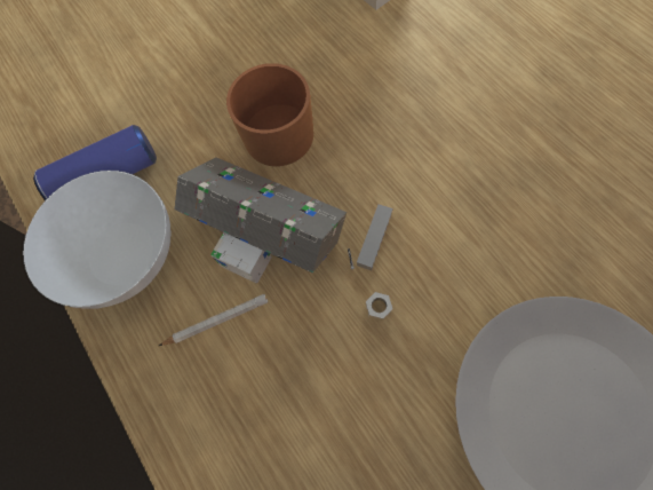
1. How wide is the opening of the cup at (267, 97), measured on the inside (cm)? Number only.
8.8
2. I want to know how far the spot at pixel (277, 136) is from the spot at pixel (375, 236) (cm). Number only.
15.8
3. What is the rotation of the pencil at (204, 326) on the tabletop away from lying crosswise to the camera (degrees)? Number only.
24
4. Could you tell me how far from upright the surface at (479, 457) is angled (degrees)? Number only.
64
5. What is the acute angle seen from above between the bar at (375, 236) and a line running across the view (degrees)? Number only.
69
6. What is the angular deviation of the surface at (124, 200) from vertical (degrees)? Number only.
42
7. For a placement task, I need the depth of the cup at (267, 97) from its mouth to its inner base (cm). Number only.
7.3
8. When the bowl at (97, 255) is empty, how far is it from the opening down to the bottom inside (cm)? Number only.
6.2
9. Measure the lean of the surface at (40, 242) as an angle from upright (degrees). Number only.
16
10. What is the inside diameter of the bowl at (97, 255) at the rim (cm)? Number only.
15.2
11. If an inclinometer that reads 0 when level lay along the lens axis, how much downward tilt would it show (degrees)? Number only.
70
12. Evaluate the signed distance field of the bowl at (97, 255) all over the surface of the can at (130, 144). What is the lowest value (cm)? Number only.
1.4
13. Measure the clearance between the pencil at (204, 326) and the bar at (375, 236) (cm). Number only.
10.8
